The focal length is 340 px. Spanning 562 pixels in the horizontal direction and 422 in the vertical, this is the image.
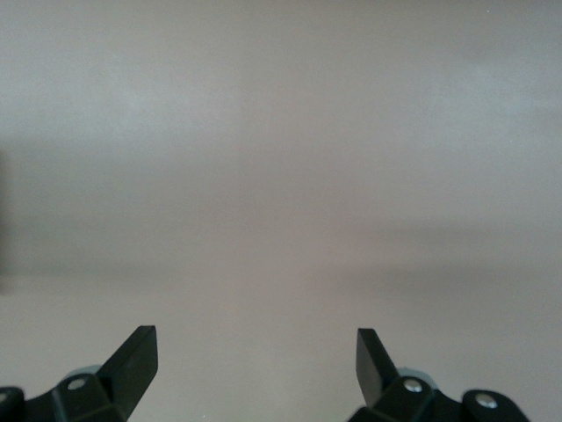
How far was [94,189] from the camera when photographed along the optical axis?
54.6 centimetres

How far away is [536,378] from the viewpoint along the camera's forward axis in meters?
0.577

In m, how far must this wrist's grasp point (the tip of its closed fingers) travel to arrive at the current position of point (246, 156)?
0.401

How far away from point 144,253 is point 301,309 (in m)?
0.277

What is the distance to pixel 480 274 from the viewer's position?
554 millimetres

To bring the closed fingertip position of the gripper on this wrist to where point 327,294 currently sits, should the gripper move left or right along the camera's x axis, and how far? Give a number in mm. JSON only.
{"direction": "right", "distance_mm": 85}

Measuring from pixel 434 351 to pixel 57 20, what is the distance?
799 millimetres

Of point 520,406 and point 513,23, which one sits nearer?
point 513,23

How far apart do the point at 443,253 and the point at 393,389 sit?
50.0 centimetres

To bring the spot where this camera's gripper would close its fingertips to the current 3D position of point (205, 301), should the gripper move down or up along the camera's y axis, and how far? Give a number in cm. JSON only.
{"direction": "down", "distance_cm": 9.1}

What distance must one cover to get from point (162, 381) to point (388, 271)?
17.25 inches

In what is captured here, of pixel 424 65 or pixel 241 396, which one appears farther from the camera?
pixel 241 396

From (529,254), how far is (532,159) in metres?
0.153

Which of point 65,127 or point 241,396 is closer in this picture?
point 65,127

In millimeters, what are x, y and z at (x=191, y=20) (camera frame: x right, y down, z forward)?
(-136, -286, 503)

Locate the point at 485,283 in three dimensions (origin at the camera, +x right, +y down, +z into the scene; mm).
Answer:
(333, 117, 556)

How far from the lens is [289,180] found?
53.8cm

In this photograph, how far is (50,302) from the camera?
1.894ft

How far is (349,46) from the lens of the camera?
1.654 feet

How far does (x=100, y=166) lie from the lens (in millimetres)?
540

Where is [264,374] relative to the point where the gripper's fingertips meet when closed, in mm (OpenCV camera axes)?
(-21, 221, 424)

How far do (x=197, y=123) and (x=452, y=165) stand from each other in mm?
404

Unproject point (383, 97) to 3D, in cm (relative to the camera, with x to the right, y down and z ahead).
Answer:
(15.2, -17.5, 51.5)

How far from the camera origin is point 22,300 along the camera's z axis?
578mm

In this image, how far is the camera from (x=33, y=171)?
544mm
